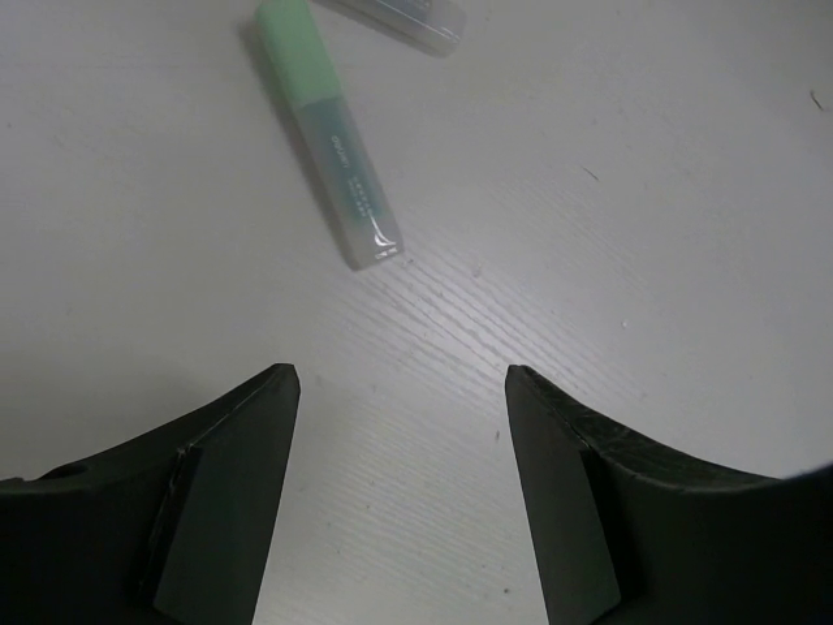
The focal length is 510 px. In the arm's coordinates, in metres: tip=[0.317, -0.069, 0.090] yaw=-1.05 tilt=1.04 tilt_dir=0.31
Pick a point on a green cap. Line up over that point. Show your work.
Green cap: at (288, 29)
Spot straight below the gripper: (347, 377)
Offset right in the picture ≈ -0.030 m
Offset up in the picture ≈ 0.144 m
Picture right, in the arm's axes = (cos(yaw), sin(yaw)) = (cos(-1.05), sin(-1.05)) = (0.498, -0.867)
Picture up, in the arm's axes = (-sin(yaw), cos(yaw)) = (0.867, 0.498)
Move = offset right · picture right + offset up · picture up = -0.030 · (0.498, -0.867) + 0.144 · (0.867, 0.498) = (0.110, 0.098) m
Goal = tip + move = (0.317, -0.069) + (0.110, 0.098) = (0.427, 0.029) m
Distance to move = √(0.110² + 0.098²) = 0.147 m
Lined up already (within 0.02 m)? 0.147 ≥ 0.02, so no
